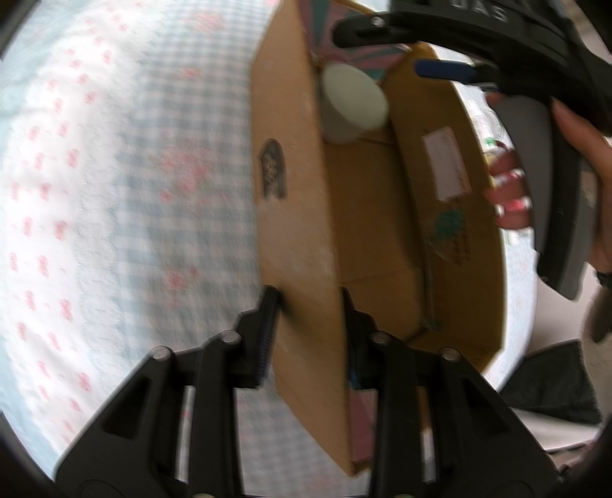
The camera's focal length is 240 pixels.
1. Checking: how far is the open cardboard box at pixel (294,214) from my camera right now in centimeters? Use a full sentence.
The estimated depth of the open cardboard box at pixel (294,214) from the camera is 9.6 centimetres.
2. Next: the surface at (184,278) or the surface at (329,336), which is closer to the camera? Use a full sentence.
Between the surface at (329,336) and the surface at (184,278), the nearer to the camera turns out to be the surface at (329,336).
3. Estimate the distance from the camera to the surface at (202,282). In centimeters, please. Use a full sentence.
The camera sees the surface at (202,282) at a depth of 13.1 centimetres.
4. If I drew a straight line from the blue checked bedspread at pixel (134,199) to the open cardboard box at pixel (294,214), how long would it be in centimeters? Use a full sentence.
Taking depth into account, the blue checked bedspread at pixel (134,199) and the open cardboard box at pixel (294,214) are 10.4 centimetres apart.
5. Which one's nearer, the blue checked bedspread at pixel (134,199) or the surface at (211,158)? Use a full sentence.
From the camera's viewpoint, the closer of the blue checked bedspread at pixel (134,199) and the surface at (211,158) is the blue checked bedspread at pixel (134,199).
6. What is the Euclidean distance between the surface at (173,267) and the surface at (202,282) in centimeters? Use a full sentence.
The surface at (202,282) lies at a distance from the surface at (173,267) of about 2.0 centimetres.
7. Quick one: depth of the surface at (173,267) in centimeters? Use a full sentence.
The z-distance from the camera to the surface at (173,267) is 12.4 centimetres.
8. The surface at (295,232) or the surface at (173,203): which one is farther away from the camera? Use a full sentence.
Between the surface at (295,232) and the surface at (173,203), the object deeper in the scene is the surface at (173,203).
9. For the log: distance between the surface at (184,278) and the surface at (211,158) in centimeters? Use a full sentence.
Measured in 3D, the distance from the surface at (184,278) to the surface at (211,158) is 7.9 centimetres.
